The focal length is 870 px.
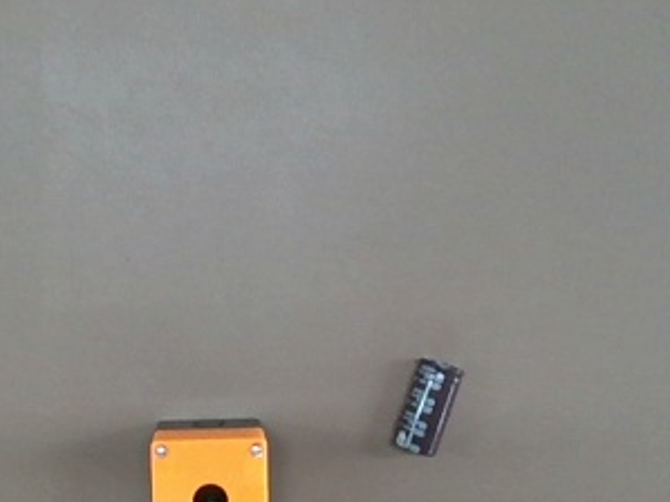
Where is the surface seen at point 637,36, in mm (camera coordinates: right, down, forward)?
(198, -140, 617)

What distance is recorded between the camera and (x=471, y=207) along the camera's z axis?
23.78 inches

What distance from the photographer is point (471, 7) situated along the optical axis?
600 mm

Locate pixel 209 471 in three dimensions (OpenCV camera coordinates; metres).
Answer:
(-0.078, 0.136, 0.522)

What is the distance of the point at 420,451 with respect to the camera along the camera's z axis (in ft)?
1.901

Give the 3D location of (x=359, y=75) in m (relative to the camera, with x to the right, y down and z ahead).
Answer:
(0.014, -0.114, 0.591)

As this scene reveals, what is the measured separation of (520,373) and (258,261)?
0.648ft

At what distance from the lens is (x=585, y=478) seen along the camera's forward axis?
62.2cm

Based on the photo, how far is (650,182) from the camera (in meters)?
0.622

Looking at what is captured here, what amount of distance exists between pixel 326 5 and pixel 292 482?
12.63 inches

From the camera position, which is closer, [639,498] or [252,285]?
[252,285]

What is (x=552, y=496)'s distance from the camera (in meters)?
0.619

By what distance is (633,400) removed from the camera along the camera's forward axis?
2.051 feet

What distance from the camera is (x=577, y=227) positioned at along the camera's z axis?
2.018ft

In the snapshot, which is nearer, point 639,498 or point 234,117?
point 234,117

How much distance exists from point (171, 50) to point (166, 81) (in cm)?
2.0

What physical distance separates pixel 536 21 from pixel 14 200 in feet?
1.196

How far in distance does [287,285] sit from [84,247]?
0.139m

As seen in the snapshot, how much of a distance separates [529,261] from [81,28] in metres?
0.336

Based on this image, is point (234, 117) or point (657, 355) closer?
point (234, 117)

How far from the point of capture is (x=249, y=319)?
58.5cm
